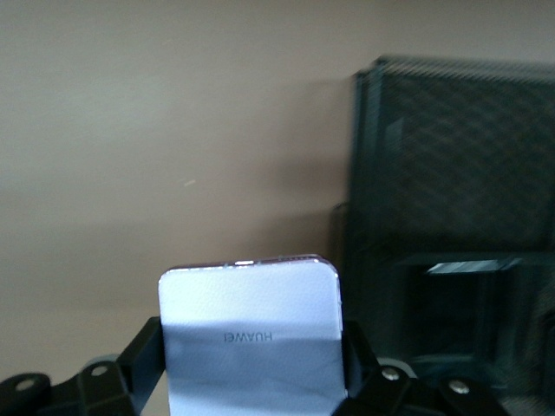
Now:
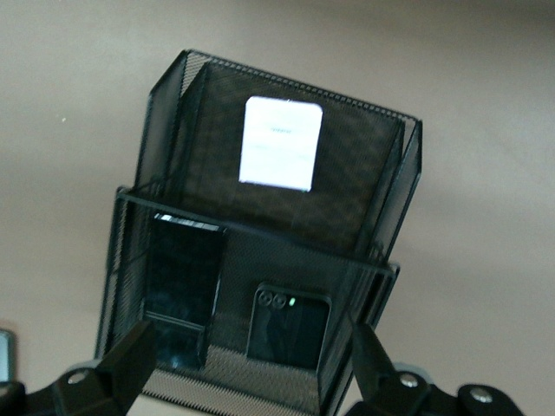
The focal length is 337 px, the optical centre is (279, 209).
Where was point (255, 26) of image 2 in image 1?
[403, 19]
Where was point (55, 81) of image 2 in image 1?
[172, 139]
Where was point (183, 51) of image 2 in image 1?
[379, 60]
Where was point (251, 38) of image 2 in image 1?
[400, 34]
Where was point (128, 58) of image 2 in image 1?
[259, 90]
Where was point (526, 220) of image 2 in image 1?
out of view
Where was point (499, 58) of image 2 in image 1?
out of view
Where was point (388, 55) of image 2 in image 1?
out of view
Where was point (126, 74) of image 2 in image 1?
[259, 109]
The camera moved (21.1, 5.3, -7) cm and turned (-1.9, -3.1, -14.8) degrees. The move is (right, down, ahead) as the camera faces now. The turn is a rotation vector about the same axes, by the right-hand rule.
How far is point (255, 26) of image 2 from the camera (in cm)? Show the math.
Match in image 1: (403, 19)
Lens distortion: small
Corrected for the turn = (403, 19) rotated by (1.9, 3.1, 14.8) degrees = (475, 41)
Parallax in x = 475 - 255 = 220 px
Pixels from centre = 475 - 279 = 196 px
Depth = (focal length × move right - pixels from centre × move ahead) / parallax = (337 × 21.1 - 196 × (-7)) / 220 = (7110.7 - (-1372)) / 220 = 8482.7 / 220 = 38.6 cm
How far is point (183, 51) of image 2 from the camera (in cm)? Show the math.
Match in image 1: (379, 60)
Lens distortion: small
Corrected for the turn = (379, 60) rotated by (1.9, 3.1, 14.8) degrees = (438, 77)
Parallax in x = 438 - 183 = 255 px
Pixels from centre = 438 - 279 = 159 px
Depth = (focal length × move right - pixels from centre × move ahead) / parallax = (337 × 21.1 - 159 × (-7)) / 255 = (7110.7 - (-1113)) / 255 = 8223.7 / 255 = 32.2 cm
